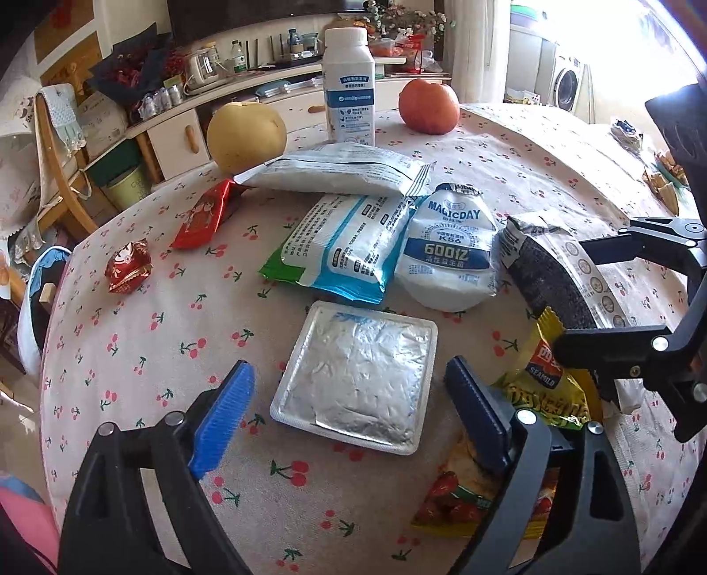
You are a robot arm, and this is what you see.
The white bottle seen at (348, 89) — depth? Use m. It's roughly 0.206 metres from the lens.
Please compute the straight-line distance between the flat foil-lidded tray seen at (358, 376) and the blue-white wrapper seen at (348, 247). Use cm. Around 6.5 centimetres.
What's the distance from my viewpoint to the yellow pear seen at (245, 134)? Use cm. Roughly 20.4 centimetres from the viewpoint.
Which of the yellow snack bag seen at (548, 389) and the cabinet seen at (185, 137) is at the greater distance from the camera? the cabinet
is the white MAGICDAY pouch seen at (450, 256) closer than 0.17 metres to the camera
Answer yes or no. yes
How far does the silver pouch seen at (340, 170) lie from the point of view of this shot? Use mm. Close to 172 millimetres.
